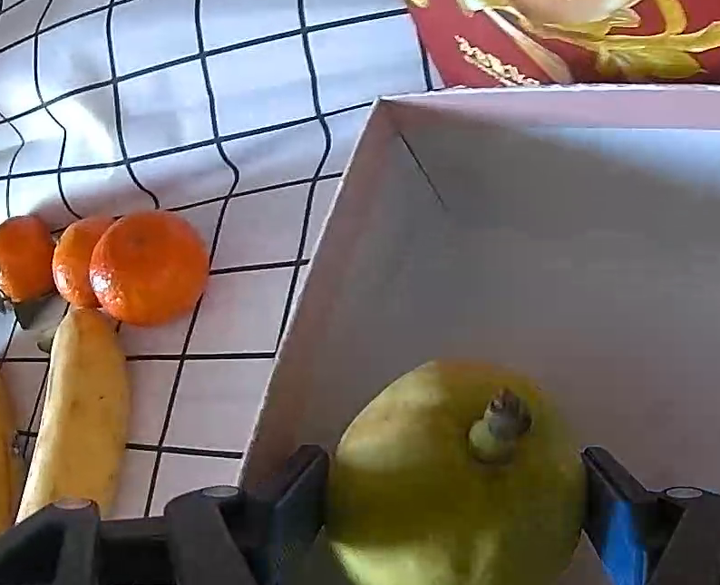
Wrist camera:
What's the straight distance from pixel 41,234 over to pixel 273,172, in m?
Roughly 0.130 m.
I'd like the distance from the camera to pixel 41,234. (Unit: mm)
Around 321 mm.
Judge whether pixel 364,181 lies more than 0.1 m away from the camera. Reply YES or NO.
YES
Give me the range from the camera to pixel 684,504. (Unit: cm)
It's about 8.4 cm away.
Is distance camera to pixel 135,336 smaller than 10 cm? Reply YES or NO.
NO
